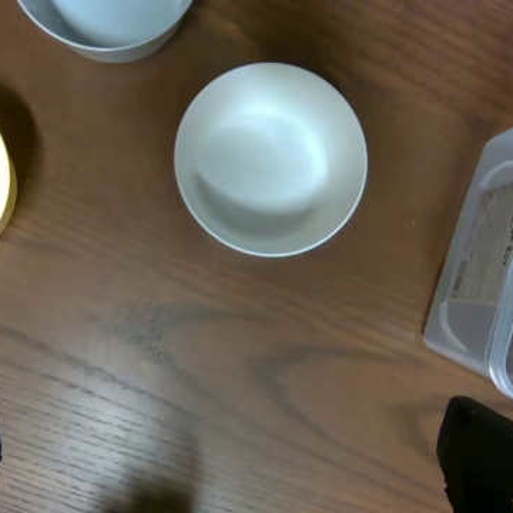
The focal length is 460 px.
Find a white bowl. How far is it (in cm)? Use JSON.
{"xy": [271, 151], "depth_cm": 32.7}
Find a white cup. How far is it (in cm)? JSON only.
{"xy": [113, 30], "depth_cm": 32.5}
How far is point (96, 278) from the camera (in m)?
0.32
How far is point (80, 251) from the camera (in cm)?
32.1
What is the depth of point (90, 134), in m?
0.32
